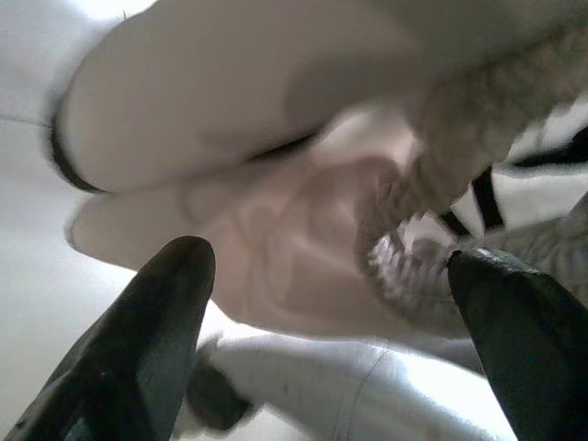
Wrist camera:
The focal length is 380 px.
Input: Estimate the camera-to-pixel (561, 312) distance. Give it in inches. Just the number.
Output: 2.7
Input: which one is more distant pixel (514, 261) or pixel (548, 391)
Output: pixel (514, 261)
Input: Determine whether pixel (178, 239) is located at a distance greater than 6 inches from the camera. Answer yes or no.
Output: No
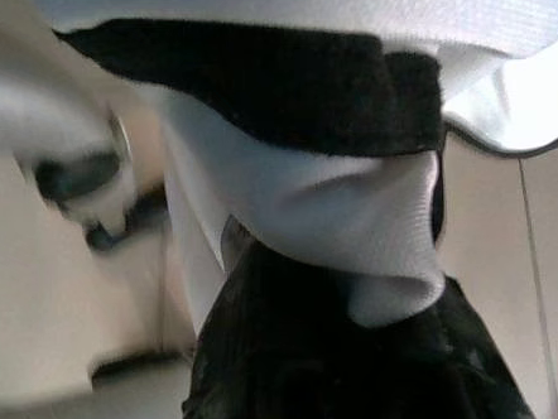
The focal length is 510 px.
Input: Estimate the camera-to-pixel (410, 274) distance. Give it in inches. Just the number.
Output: 2.3
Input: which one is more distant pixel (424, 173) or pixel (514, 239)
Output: pixel (514, 239)
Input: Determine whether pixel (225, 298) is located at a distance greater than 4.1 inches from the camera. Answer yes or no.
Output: No
